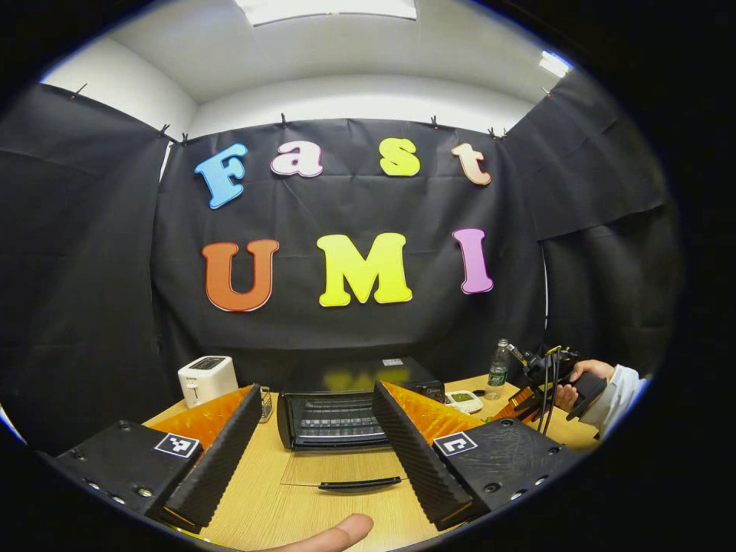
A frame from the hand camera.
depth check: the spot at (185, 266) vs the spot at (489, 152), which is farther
the spot at (489, 152)
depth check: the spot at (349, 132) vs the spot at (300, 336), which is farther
the spot at (349, 132)
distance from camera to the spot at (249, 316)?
80.6 centimeters
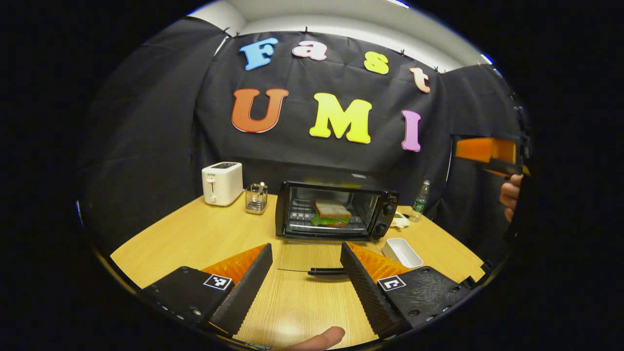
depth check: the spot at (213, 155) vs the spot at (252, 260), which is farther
the spot at (213, 155)
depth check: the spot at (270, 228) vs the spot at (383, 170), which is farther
the spot at (383, 170)
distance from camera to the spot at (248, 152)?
78.3 centimeters
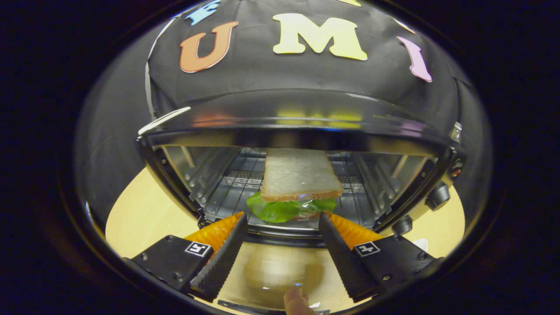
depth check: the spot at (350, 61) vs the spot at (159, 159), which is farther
the spot at (350, 61)
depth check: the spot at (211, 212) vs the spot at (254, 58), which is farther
the spot at (254, 58)
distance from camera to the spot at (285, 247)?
19.6 centimeters
